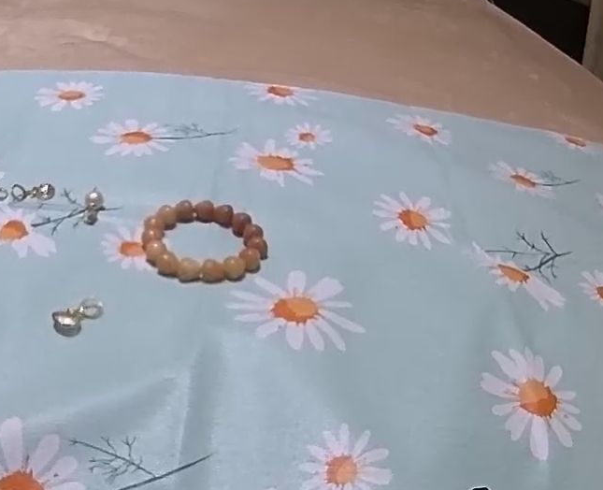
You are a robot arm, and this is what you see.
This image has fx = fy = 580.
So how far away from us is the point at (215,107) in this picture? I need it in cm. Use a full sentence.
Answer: From the lens, the point at (215,107) is about 47.4cm away.
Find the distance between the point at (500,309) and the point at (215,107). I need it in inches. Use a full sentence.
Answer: The distance from the point at (500,309) to the point at (215,107) is 11.2in.
